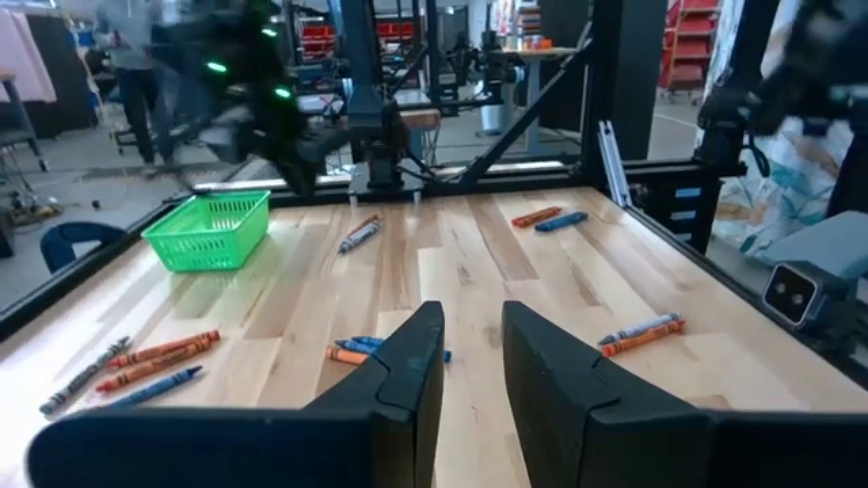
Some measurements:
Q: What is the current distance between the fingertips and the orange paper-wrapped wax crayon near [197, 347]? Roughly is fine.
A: The gap is 37cm.
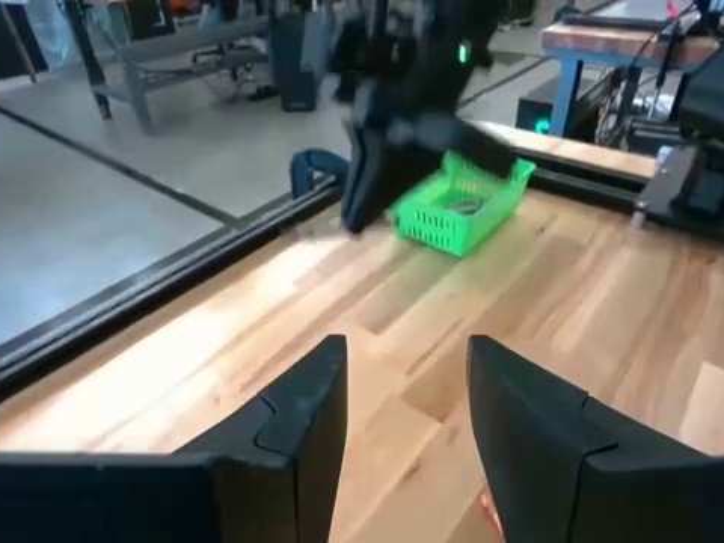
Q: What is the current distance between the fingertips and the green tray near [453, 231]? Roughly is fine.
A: The gap is 39cm.
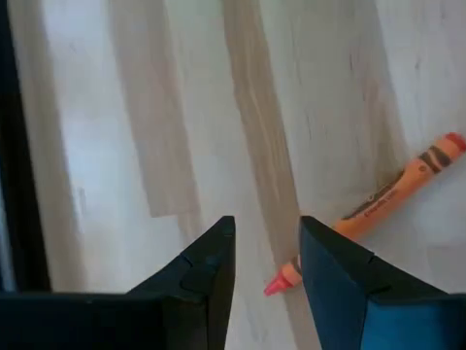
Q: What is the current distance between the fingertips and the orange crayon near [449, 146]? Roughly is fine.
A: The gap is 7cm.
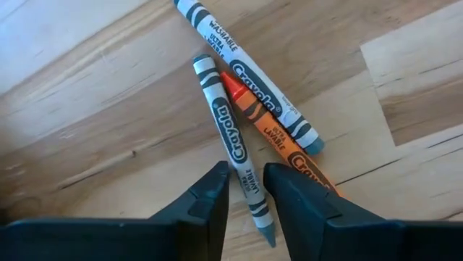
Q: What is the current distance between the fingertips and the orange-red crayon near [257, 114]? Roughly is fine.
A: The gap is 3cm.
